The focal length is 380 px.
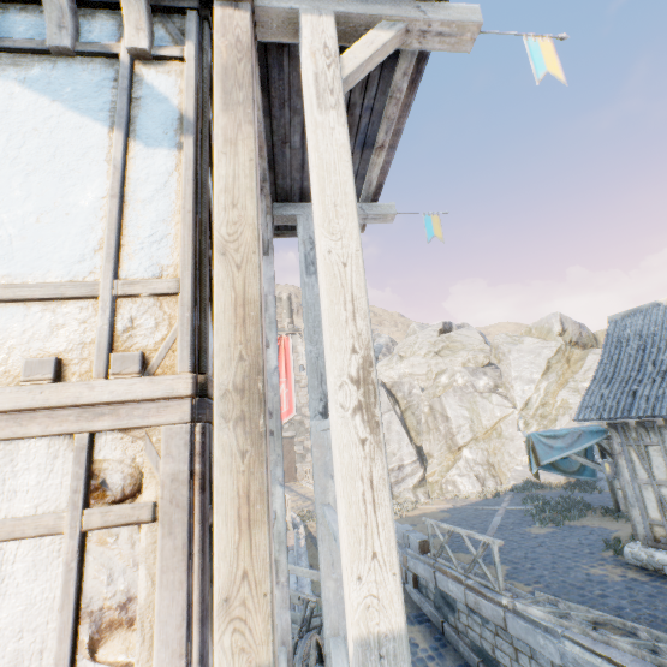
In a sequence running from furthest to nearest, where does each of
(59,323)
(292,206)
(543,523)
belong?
(543,523) → (292,206) → (59,323)

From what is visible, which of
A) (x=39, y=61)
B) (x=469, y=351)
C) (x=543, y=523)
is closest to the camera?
(x=39, y=61)

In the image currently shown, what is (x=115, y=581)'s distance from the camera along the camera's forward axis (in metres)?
1.92

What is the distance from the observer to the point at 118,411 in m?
2.07

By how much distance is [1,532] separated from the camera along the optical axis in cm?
190

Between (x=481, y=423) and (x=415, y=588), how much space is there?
2319cm

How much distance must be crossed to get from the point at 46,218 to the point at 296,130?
2729 millimetres

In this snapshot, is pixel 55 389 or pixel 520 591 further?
pixel 520 591

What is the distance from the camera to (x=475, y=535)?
29.2 ft

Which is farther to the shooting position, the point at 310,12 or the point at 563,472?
the point at 563,472

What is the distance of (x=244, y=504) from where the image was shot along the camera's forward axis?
6.14 feet

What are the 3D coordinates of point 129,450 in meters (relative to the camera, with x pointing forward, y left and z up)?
(2.07, 1.06, -0.60)

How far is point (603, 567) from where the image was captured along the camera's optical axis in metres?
9.21

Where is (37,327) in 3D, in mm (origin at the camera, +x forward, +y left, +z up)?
(2186, 1622, 37)

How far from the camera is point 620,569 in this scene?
29.6ft

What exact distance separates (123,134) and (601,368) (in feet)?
41.3

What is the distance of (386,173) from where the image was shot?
5.04m

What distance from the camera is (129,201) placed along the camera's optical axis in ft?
7.99

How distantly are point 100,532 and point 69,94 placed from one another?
272 cm

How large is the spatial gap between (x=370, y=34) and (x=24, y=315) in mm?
3009

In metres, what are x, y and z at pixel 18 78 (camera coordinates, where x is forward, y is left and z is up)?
(2.59, 2.08, 1.69)

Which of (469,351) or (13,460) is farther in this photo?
(469,351)

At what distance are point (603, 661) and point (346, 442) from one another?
6.95m
